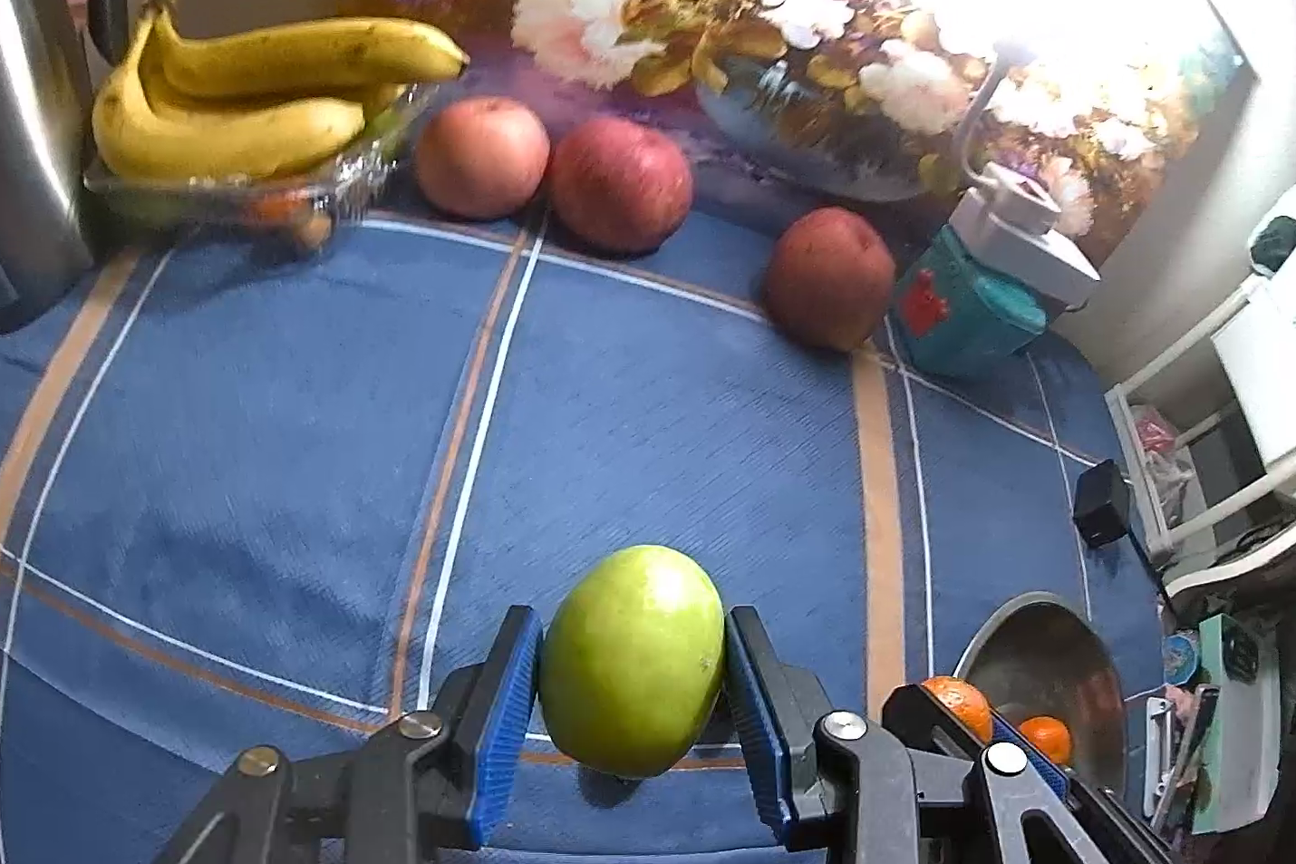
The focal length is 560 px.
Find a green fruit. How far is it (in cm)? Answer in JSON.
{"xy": [633, 643], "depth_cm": 10.1}
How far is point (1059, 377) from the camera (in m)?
0.424
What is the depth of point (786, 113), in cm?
27.3
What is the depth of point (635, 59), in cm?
25.2
